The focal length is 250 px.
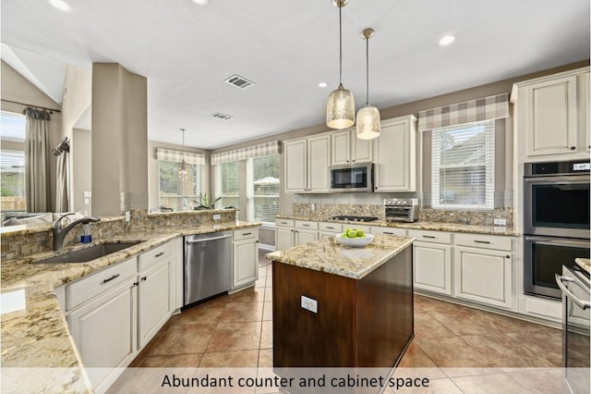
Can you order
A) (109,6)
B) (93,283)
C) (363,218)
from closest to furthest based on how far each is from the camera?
(93,283) < (109,6) < (363,218)

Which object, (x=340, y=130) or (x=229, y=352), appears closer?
(x=229, y=352)

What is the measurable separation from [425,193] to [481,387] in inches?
94.6

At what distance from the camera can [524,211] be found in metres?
2.50

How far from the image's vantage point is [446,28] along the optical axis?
2.05 metres

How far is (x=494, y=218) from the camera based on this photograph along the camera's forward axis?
306 cm

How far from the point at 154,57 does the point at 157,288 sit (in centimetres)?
222

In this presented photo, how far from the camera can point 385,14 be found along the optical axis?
1894 mm

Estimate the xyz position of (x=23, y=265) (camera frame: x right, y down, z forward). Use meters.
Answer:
(-1.64, 0.42, 1.52)

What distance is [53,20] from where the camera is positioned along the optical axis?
198cm

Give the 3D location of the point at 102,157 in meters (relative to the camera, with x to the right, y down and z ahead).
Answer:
(-2.07, -0.42, 2.69)

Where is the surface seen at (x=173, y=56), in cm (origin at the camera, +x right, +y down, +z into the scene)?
(-121, -138, 248)

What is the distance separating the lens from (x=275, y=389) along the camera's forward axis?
5.52 ft

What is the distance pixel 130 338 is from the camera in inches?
73.3

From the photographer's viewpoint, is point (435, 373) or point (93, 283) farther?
point (435, 373)

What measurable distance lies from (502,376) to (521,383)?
3.8 inches

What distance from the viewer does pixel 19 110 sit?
15.5 feet

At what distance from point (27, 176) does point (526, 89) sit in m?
7.72

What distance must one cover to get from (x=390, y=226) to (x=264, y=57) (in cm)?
247

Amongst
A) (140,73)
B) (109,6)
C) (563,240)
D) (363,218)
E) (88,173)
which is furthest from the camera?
(88,173)

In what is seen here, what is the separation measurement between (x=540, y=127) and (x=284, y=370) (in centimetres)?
314

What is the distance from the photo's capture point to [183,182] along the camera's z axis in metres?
6.60
